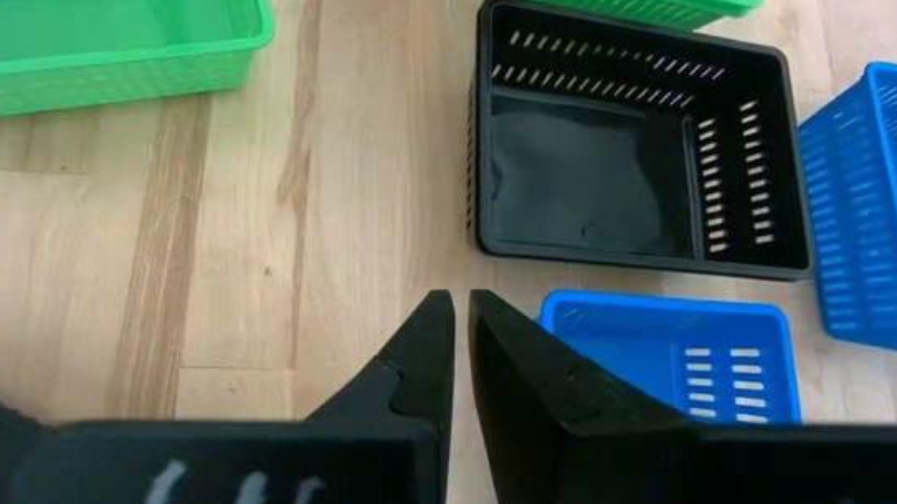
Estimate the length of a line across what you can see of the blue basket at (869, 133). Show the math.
True size ≈ 13.8 cm
Edge pixels: (866, 70), (866, 342)
Apparent size = 342 − 70 = 272 px
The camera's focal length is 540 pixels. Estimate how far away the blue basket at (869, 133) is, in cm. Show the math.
Depth = focal length × true size / apparent size = 540 × 13.8 / 272 = 27.4 cm
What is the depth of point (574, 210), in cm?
27.0
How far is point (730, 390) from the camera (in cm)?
23.9
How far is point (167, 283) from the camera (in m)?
0.226
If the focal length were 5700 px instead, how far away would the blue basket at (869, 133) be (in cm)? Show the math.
Depth = focal length × true size / apparent size = 5700 × 13.8 / 272 = 289.2 cm
